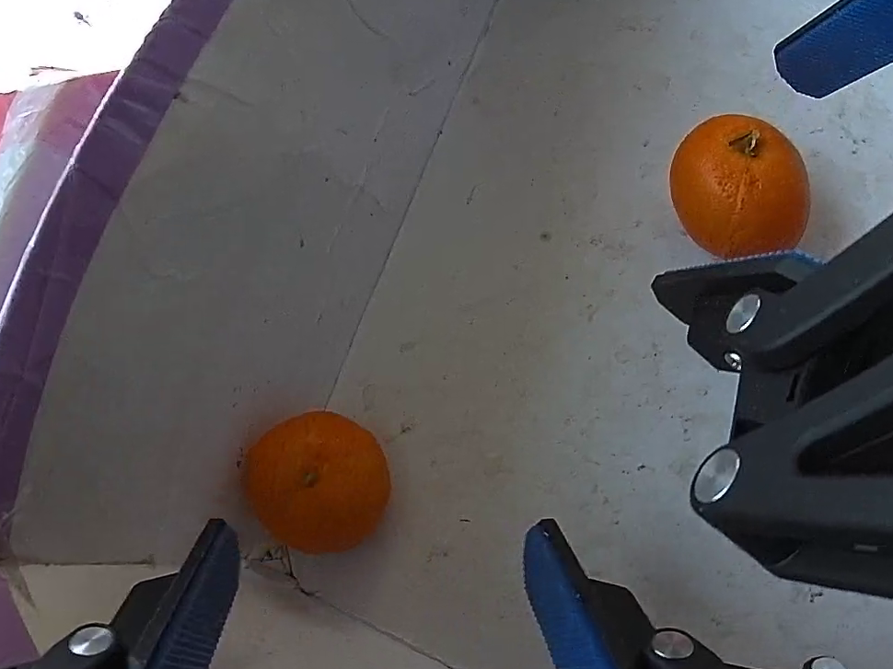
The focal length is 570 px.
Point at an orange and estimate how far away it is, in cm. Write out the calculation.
Pixel: (318, 485)
Opposite edges: (288, 419), (351, 547)
Span in pixels = √((351 - 288)² + (547 - 419)²) = 143 px
Real span ≈ 4.1 cm
Distance from the camera = focal length · real span / span in pixels = 570 · 4.1 / 143 = 16.3 cm
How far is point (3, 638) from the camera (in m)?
0.077
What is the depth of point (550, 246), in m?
0.172
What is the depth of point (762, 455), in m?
0.056
